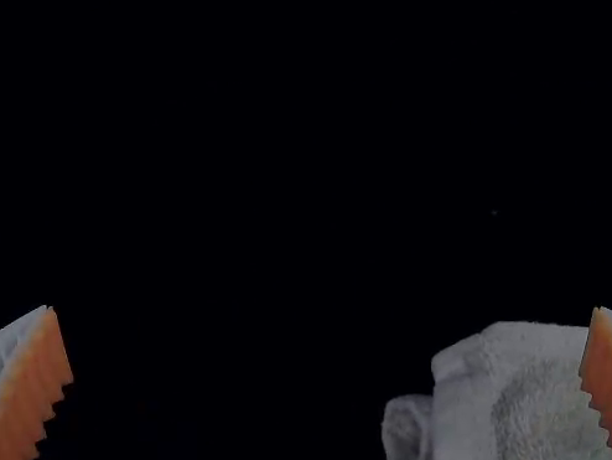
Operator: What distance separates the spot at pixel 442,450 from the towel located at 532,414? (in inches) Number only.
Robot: 1.3
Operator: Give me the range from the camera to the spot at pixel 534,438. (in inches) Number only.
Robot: 7.3
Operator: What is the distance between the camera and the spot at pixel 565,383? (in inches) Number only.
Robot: 7.9
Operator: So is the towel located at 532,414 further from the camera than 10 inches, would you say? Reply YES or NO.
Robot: NO
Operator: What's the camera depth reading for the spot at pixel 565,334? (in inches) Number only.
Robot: 8.5
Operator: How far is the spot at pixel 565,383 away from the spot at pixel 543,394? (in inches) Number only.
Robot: 0.4
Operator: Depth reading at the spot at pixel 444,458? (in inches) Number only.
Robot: 7.1
